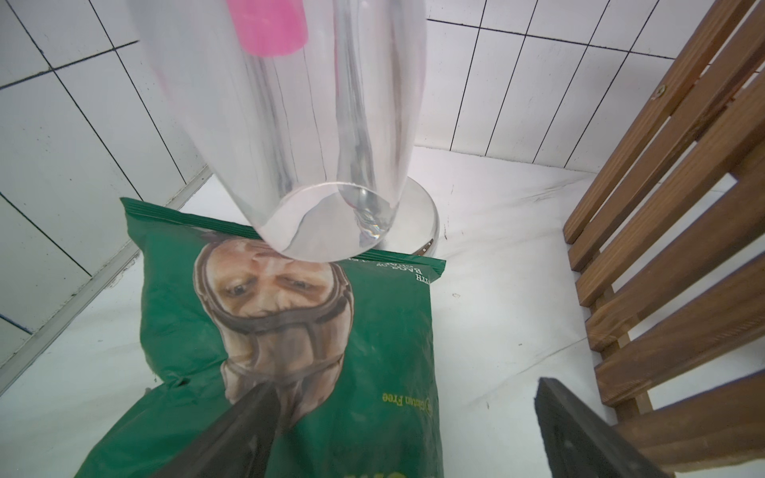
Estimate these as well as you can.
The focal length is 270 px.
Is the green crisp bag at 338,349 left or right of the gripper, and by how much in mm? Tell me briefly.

Probably 27 mm left.

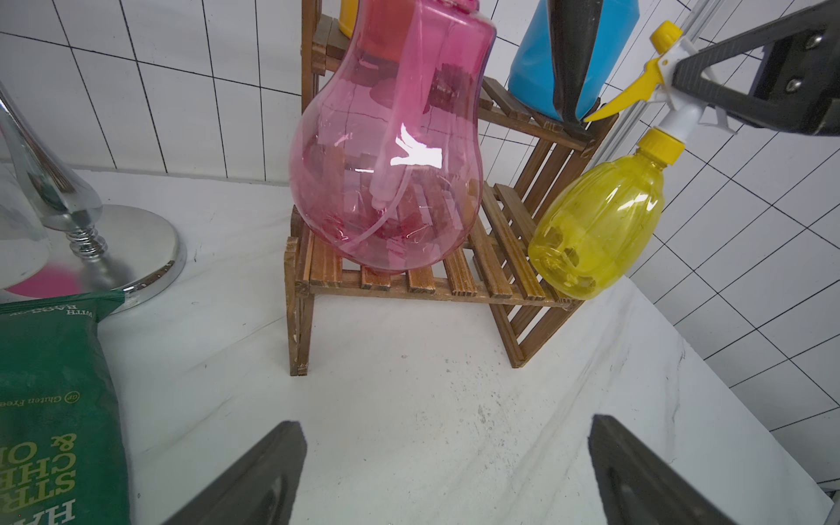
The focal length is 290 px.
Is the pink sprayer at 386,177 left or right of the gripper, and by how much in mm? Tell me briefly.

Probably 30 mm left.

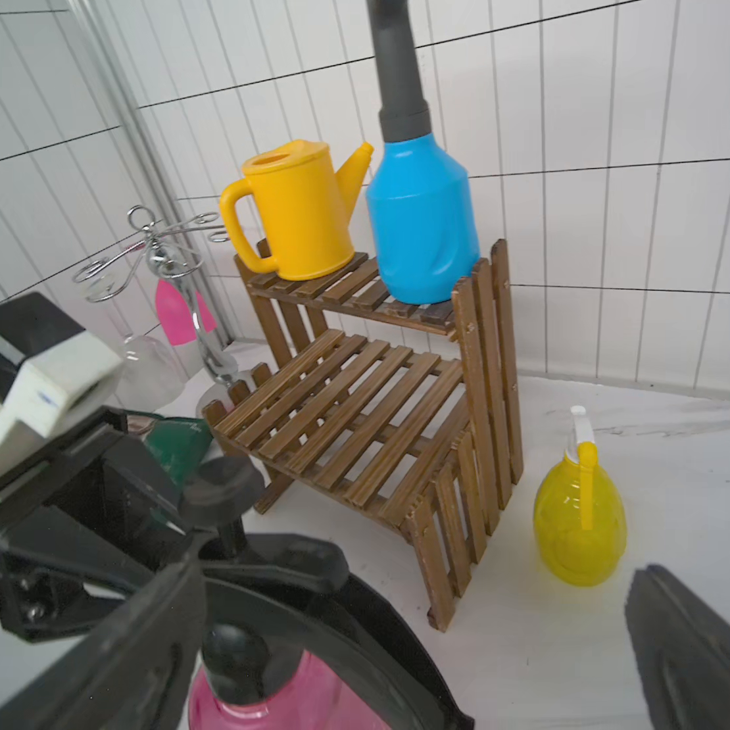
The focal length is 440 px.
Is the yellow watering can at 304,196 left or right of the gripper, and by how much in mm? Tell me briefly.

Probably 118 mm left.

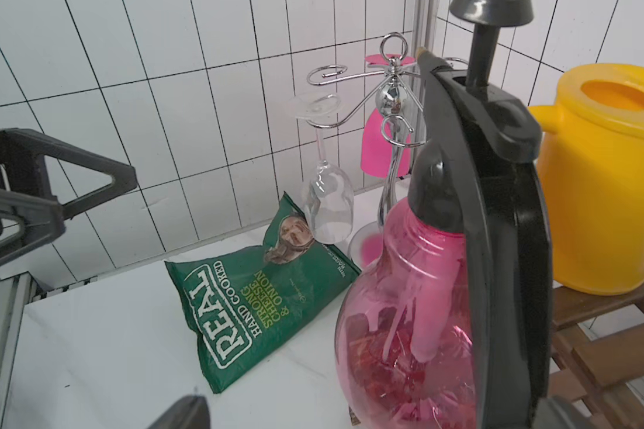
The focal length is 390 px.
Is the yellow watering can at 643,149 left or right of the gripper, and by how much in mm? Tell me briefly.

Probably 144 mm right.

